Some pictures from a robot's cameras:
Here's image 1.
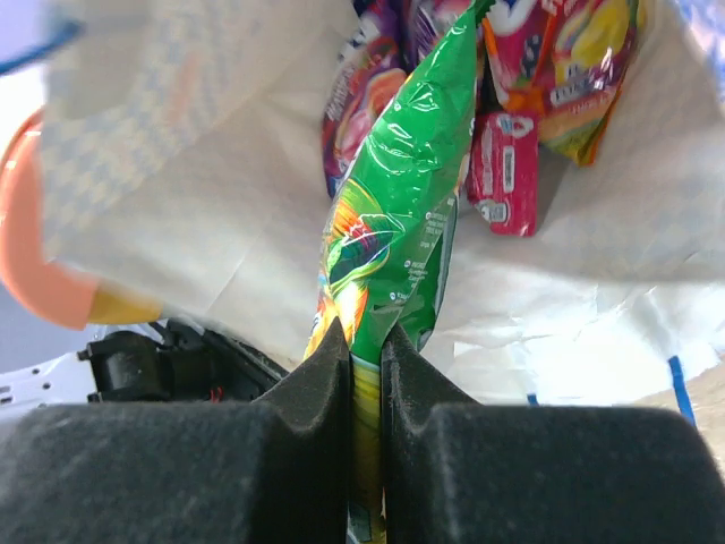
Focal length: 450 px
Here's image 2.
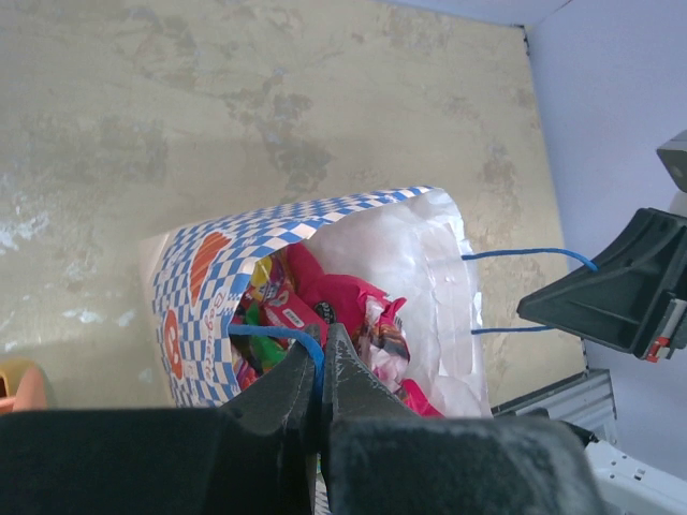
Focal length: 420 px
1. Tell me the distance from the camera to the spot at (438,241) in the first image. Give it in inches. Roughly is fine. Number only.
5
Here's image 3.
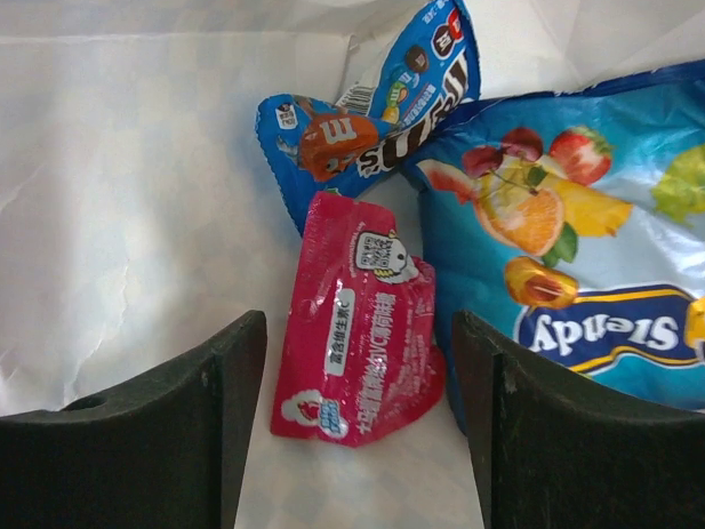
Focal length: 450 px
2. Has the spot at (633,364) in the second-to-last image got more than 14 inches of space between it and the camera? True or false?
True
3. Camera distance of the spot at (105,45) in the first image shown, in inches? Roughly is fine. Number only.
10
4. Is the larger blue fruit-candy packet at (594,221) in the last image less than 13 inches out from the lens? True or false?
True
